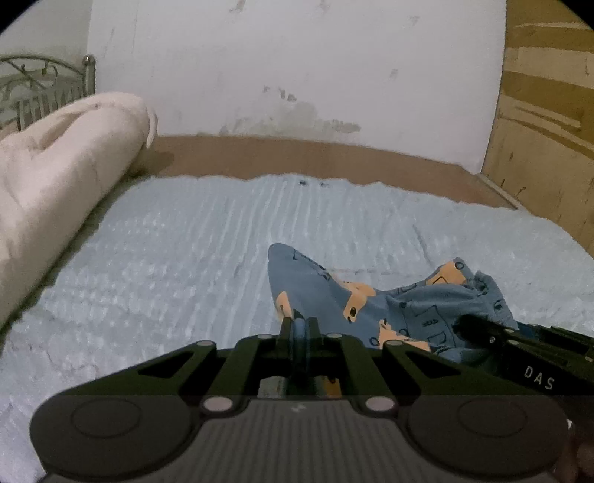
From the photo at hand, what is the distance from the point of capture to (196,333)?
0.25 metres

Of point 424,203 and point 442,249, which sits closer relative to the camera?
point 442,249

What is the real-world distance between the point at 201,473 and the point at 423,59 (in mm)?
1508

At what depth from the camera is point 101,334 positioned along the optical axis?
22.8cm

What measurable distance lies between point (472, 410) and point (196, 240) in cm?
39.1

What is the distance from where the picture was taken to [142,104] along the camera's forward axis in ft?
2.01

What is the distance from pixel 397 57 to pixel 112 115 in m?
1.21

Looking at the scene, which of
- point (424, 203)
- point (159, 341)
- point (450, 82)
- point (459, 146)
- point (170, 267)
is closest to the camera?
point (159, 341)

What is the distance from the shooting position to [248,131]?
1271 mm

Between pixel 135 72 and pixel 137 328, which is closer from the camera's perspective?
pixel 137 328

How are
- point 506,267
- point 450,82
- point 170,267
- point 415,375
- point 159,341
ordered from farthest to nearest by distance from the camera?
point 450,82, point 506,267, point 170,267, point 159,341, point 415,375

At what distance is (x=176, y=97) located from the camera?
1157mm

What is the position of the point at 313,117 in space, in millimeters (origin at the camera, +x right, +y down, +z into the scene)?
(71, -695, 1213)

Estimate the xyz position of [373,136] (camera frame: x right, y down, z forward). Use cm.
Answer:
(36.9, -61.8, 124.0)

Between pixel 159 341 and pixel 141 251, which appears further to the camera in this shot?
pixel 141 251

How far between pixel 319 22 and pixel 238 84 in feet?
1.64

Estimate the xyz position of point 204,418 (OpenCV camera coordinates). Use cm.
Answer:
(-2.2, 3.6, 5.3)

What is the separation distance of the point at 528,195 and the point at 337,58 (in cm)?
107.1

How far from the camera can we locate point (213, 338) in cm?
24.2

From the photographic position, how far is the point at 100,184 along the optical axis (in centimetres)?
41.9

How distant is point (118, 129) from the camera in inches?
19.70

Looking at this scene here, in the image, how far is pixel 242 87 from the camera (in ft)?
3.73

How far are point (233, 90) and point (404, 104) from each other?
0.84m
